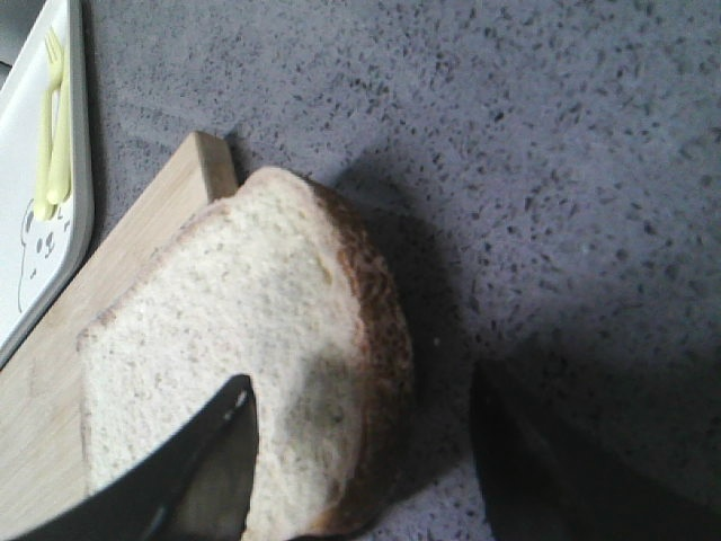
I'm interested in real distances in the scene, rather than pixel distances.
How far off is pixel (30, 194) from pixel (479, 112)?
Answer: roughly 38.2cm
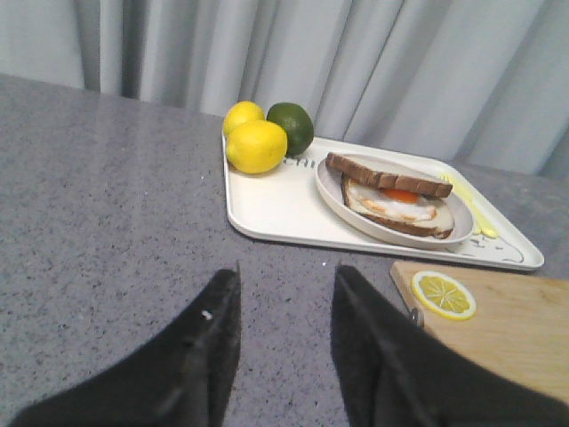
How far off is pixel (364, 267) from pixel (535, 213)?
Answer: roughly 38.5cm
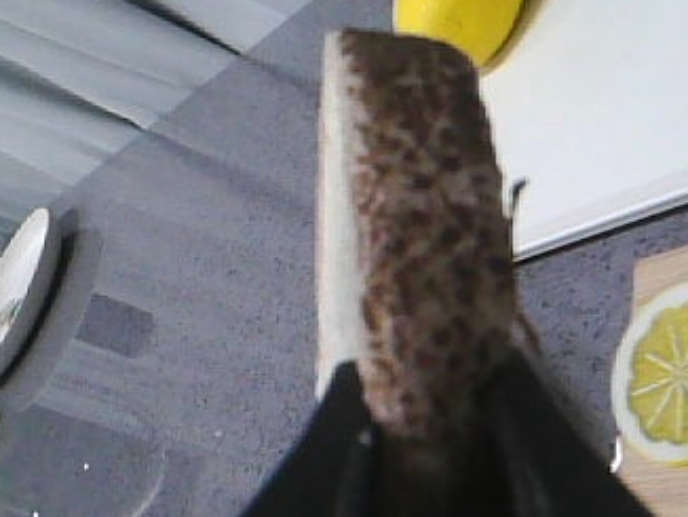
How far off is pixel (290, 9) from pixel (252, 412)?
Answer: roughly 37.7cm
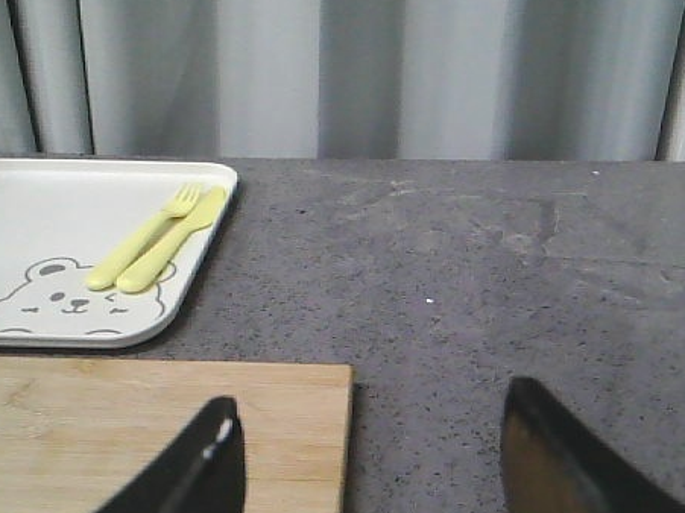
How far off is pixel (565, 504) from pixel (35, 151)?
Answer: roughly 75.4cm
